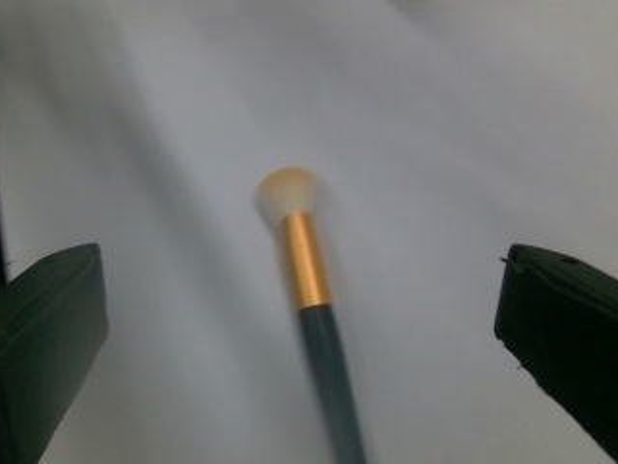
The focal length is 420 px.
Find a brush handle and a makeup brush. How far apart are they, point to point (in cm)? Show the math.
Brush handle: pixel (321, 335), depth: about 18.7 cm
Makeup brush: pixel (288, 184), depth: about 21.1 cm
Difference in the image plane: about 7.1 cm
Depth difference = 21.1 - 18.7 = 2.4 cm
Distance = sqrt(difference in the image plane^2 + depth difference^2) = sqrt(7.1^2 + 2.4^2) = 7.5 cm
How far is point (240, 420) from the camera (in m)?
0.186
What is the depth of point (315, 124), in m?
0.258
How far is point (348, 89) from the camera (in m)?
0.269
